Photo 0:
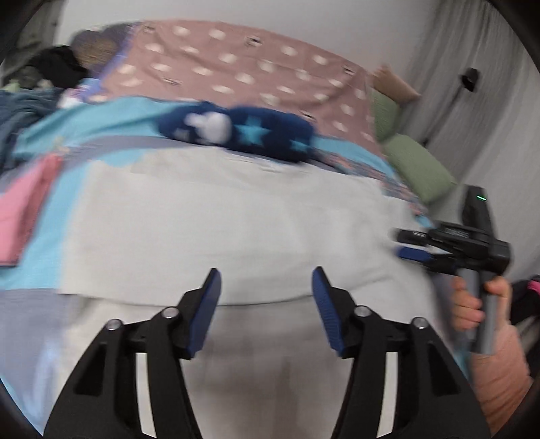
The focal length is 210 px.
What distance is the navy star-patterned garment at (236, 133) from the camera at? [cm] 37.3
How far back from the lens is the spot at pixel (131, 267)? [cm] 14.6
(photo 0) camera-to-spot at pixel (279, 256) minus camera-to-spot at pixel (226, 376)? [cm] 9.5
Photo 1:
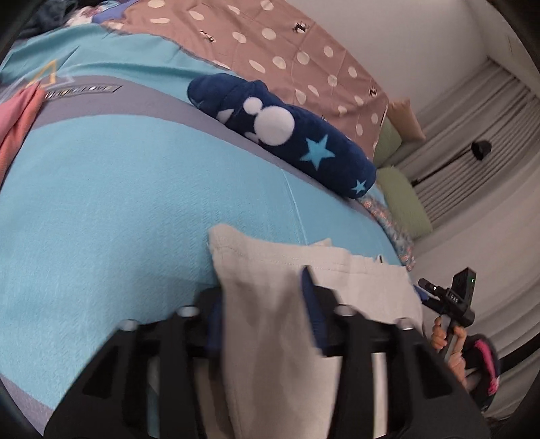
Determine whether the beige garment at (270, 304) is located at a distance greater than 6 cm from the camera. Yes.
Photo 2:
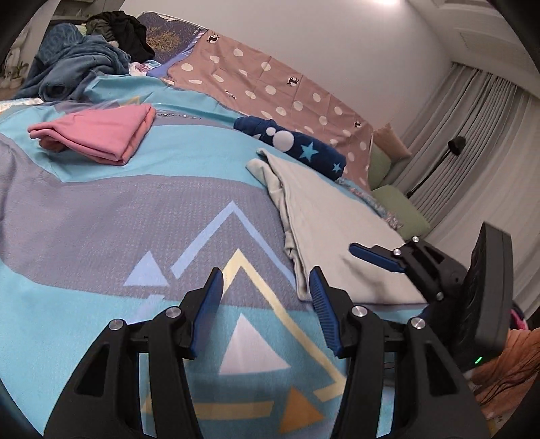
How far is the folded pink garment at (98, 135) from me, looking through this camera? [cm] 21.9
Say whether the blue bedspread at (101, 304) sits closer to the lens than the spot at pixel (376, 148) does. Yes.
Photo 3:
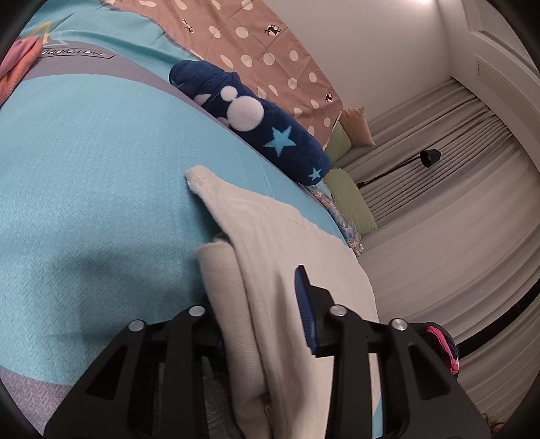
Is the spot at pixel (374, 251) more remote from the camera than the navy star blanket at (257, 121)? Yes.
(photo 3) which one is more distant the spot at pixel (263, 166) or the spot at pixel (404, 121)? spot at pixel (404, 121)
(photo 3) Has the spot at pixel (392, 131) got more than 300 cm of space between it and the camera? No.
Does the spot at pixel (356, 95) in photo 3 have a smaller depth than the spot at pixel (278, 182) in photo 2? No.
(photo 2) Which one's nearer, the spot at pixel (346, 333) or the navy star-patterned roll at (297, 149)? spot at pixel (346, 333)
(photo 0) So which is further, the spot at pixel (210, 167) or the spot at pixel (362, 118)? spot at pixel (362, 118)
